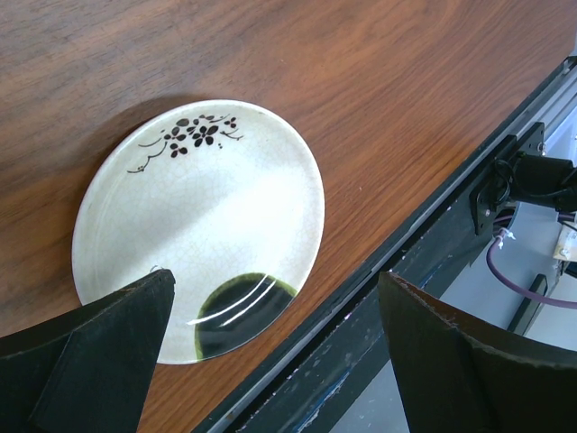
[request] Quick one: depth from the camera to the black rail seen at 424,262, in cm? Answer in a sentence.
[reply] The estimated depth of the black rail seen at 424,262 from the camera is 39.4 centimeters.
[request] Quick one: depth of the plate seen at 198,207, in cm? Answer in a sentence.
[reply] The estimated depth of the plate seen at 198,207 from the camera is 19.1 centimeters.
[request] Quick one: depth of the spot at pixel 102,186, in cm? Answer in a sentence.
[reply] The estimated depth of the spot at pixel 102,186 from the camera is 14.9 centimeters.
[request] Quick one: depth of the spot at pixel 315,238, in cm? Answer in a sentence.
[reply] The estimated depth of the spot at pixel 315,238 from the camera is 24.3 centimeters.
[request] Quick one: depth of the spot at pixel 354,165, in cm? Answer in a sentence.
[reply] The estimated depth of the spot at pixel 354,165 from the camera is 27.8 centimeters.
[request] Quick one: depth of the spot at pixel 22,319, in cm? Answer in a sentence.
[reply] The estimated depth of the spot at pixel 22,319 from the camera is 15.8 centimeters.
